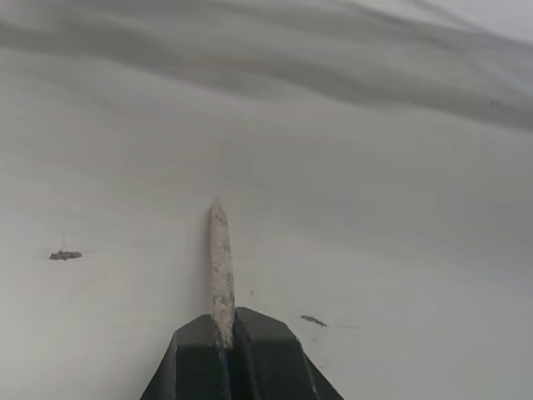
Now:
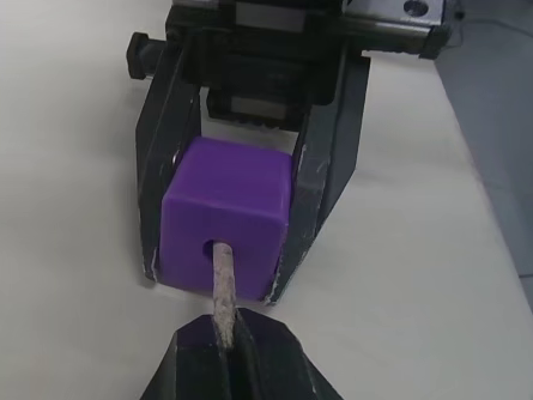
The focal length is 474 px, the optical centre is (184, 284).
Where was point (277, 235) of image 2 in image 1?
moved
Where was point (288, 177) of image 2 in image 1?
moved
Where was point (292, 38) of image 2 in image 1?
out of view
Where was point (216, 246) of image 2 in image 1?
moved
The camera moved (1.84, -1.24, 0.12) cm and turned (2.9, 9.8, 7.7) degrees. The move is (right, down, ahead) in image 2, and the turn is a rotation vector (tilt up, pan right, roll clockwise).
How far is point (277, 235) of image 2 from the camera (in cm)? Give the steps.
In image 1: it moved, so can't triangulate
Depth ≈ 11.2 cm
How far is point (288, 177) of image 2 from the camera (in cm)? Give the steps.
In image 1: it moved, so can't triangulate
Depth ≈ 12.2 cm
